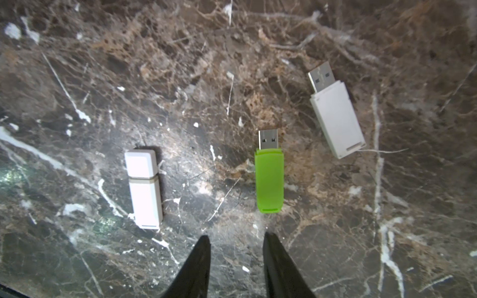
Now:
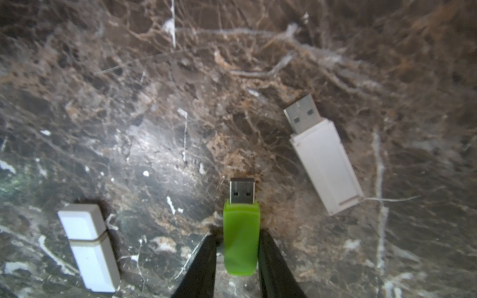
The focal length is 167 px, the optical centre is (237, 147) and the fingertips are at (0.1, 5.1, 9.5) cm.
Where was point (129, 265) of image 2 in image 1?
[171, 207]
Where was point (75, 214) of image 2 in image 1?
[139, 154]
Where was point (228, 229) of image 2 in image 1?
[258, 169]
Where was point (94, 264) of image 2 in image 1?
[148, 200]
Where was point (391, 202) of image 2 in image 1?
[386, 154]
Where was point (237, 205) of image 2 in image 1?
[265, 149]
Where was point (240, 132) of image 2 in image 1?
[272, 92]
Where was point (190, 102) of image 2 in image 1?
[237, 67]
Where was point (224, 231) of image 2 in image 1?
[256, 172]
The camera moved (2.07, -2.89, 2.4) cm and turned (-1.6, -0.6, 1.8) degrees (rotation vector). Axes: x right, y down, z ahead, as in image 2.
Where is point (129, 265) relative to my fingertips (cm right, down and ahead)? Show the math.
Match in image 1: (171, 207)
Lens distortion: small
Without the rotation = (171, 207) rotated by (1.6, 0.6, -1.8) degrees = (175, 204)
Shift in y = 204 - 265 = -61 px
Pixels from centre = 204 - 147 = 57 px
Depth = (focal length * move down - pixels from centre * move ahead) / shift = (167 * (-2.89) - 57 * 2.4) / (-61) = (-482.63 - 136.8) / (-61) = -619.43 / (-61) = 10.2 cm
Right of the camera ~ -6.6 cm
Down from the camera ~ 6.7 cm
Offset = (right, down, depth) - fingertips = (-6.6, 6.7, 10.2) - (0.1, 5.1, 9.5) = (-6.7, 1.6, 0.7) cm
If I closed now, would that point be between the fingertips? no
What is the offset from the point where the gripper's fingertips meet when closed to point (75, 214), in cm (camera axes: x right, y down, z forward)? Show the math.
Match in image 1: (139, 154)
Lens distortion: small
Without the rotation = (139, 154) rotated by (1.6, 0.6, -1.8) degrees = (142, 152)
Shift in x = 142 - 75 = 67 px
Pixels from centre = 142 - 237 = -95 px
Depth = (focal length * move right - pixels from centre * move ahead) / shift = (167 * 2.07 - (-95) * 2.4) / 67 = (345.69 - (-228)) / 67 = 573.69 / 67 = 8.6 cm
Right of the camera ~ -8.3 cm
Down from the camera ~ 3.2 cm
Offset = (right, down, depth) - fingertips = (-8.3, 3.2, 8.6) - (0.1, 5.1, 9.5) = (-8.4, -1.9, -0.9) cm
If I closed now, would that point be between the fingertips? no
